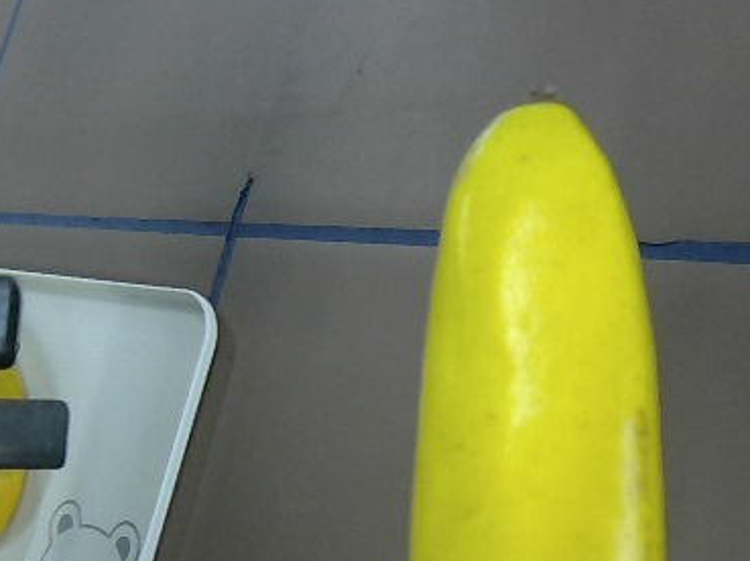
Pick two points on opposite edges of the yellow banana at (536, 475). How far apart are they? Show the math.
Actual size ≈ 3.5 cm
Opposite edges: (415, 475), (661, 475)
Apparent size = 661 - 415 = 246 px
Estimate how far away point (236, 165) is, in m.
0.650
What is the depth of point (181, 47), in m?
0.726
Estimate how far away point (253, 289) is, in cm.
60.7
